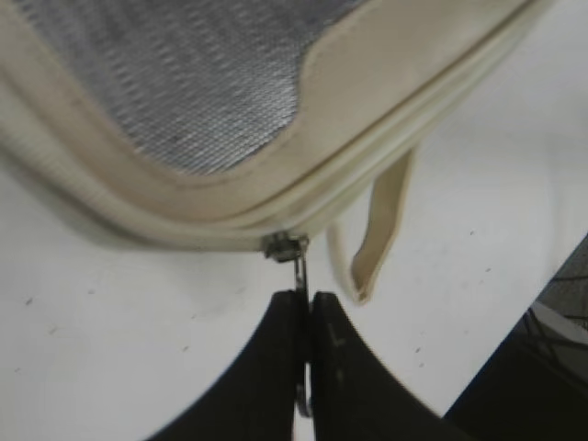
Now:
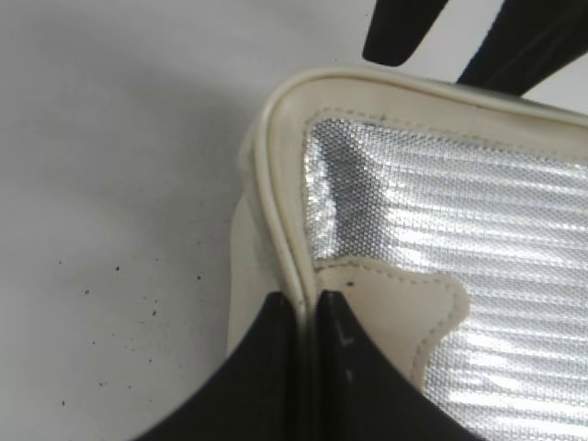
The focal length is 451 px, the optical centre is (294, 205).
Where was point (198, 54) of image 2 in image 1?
out of view
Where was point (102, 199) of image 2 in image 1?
out of view
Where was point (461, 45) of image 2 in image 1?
out of view
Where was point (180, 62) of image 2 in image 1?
out of view
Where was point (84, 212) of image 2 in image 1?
out of view
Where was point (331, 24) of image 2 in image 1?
out of view
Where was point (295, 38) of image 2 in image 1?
out of view
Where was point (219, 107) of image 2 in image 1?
out of view
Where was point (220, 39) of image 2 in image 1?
out of view
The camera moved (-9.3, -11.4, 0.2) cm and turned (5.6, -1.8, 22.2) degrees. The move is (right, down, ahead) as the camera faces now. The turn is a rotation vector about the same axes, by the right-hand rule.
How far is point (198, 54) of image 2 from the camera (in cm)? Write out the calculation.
Match in image 1: out of view, so can't triangulate
Depth by eye ≈ 26.9 cm
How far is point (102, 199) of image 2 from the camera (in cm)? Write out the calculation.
Match in image 1: out of view, so can't triangulate
Depth by eye ≈ 24.7 cm
